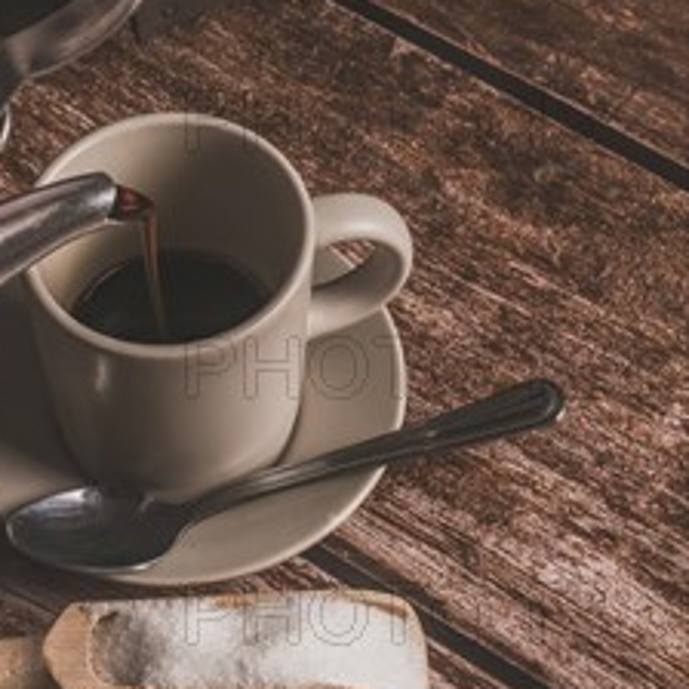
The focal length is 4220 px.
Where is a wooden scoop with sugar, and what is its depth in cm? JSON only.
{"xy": [158, 672], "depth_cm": 104.9}
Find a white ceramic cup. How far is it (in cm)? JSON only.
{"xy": [226, 370], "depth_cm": 103.5}
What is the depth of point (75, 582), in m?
1.090
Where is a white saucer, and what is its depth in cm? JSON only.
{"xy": [226, 539], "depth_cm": 108.2}
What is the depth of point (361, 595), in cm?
105.8
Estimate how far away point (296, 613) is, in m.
1.053
